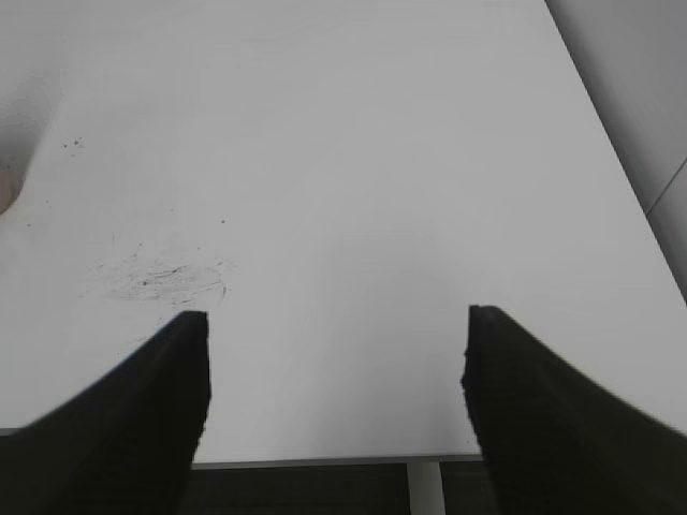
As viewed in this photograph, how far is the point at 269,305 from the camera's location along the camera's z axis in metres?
0.394

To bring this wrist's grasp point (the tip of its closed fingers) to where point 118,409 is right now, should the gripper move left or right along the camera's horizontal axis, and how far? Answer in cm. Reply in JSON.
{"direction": "left", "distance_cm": 3.3}

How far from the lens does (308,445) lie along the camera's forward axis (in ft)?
1.101

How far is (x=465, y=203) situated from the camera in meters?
0.448

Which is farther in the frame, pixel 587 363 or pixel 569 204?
pixel 569 204

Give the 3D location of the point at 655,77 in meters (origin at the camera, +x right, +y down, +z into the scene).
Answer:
(0.275, -0.142, 0.474)

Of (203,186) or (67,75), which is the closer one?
(203,186)

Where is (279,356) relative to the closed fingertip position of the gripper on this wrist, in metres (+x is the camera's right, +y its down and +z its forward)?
(-0.046, 0.059, 0.249)

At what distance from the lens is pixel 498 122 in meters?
0.505

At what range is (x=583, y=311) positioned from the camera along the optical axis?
1.276ft

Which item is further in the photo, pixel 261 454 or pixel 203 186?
pixel 203 186

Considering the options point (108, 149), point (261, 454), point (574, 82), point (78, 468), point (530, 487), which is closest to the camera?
point (78, 468)

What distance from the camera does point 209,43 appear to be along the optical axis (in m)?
0.582

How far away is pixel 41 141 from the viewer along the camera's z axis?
0.495 m

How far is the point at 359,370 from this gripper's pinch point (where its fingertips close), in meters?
0.251

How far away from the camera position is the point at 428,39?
1.912 ft

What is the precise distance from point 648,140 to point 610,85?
8.8 centimetres

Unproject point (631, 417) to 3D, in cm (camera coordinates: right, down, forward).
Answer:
(4.1, 2.6, 7.6)

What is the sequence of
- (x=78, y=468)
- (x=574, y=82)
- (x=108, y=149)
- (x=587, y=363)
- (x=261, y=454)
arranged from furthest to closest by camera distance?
(x=574, y=82) > (x=108, y=149) > (x=587, y=363) > (x=261, y=454) > (x=78, y=468)

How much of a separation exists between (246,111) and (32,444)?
0.476m

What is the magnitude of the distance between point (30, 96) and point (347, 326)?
1.333 feet

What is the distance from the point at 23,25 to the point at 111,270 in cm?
37.6

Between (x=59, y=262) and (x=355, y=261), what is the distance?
232 millimetres

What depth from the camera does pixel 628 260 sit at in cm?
41.4

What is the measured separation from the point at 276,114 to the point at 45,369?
29.4 cm

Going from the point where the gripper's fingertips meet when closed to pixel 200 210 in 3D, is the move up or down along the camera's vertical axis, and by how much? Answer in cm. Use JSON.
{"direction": "up", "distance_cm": 4.8}

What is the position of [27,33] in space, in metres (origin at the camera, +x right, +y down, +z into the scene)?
(-0.356, -0.227, 0.592)
